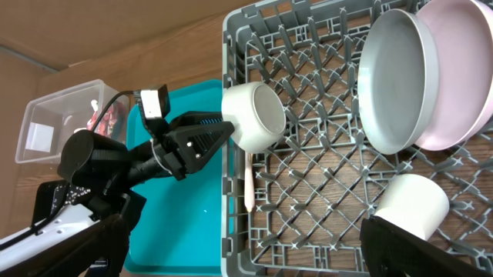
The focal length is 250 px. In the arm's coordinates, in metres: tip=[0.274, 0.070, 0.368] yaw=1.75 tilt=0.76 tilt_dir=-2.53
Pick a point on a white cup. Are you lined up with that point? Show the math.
White cup: at (413, 207)
Spot straight below the gripper: (326, 207)
Offset right in the picture ≈ 0.107 m
Offset up in the picture ≈ 0.003 m
Picture right, in the arm's axes = (cos(yaw), sin(yaw)) = (cos(1.75), sin(1.75)) = (-0.178, 0.984)
Picture up, in the arm's axes = (-sin(yaw), cos(yaw)) = (-0.984, -0.178)
Move = offset right × picture right + offset up × picture up = 0.107 × (-0.178, 0.984) + 0.003 × (-0.984, -0.178) = (-0.022, 0.105) m
Target = tip + move = (0.274, 0.070) + (-0.022, 0.105) = (0.252, 0.175) m
Length of the move = √((-0.022)² + 0.105²) = 0.107 m
Lined up (within 0.02 m)? 0.107 ≥ 0.02, so no
